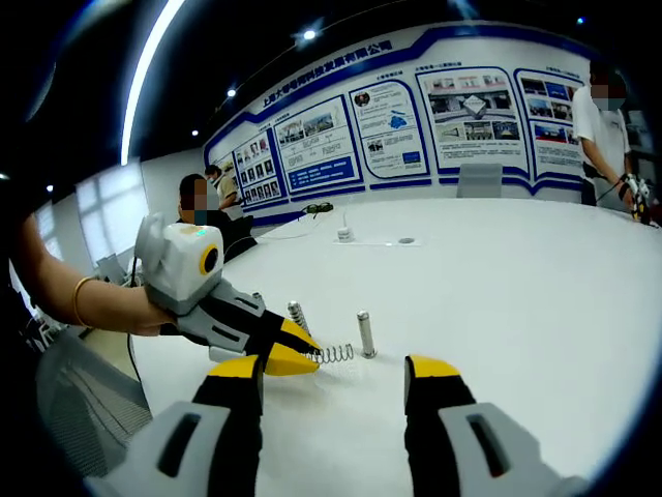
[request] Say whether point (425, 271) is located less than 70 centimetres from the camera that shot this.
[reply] yes
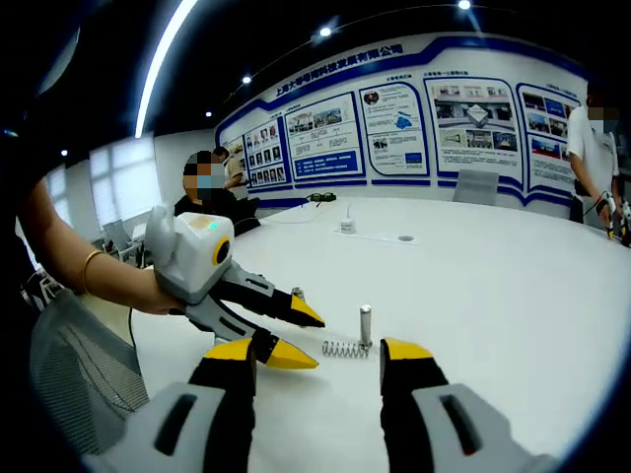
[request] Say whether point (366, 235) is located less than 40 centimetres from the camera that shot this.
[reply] no
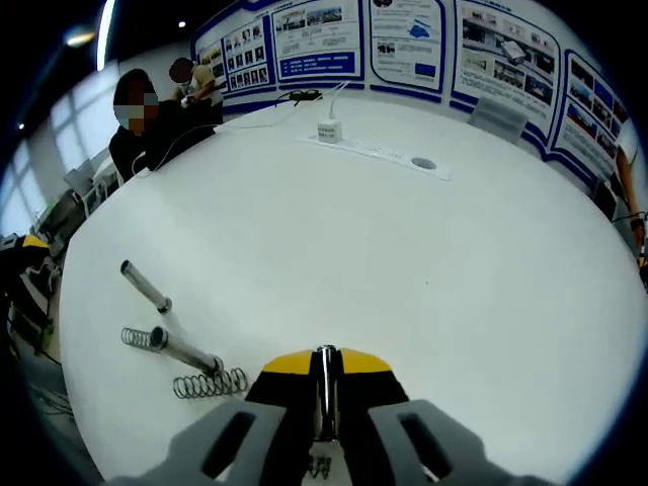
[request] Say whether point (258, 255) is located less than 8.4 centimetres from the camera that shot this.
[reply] no
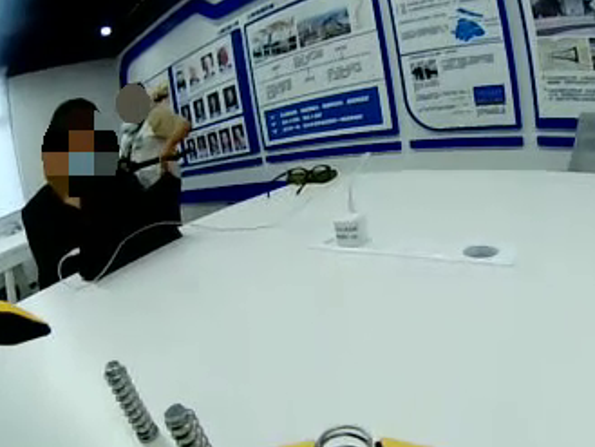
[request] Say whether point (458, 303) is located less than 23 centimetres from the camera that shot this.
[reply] no
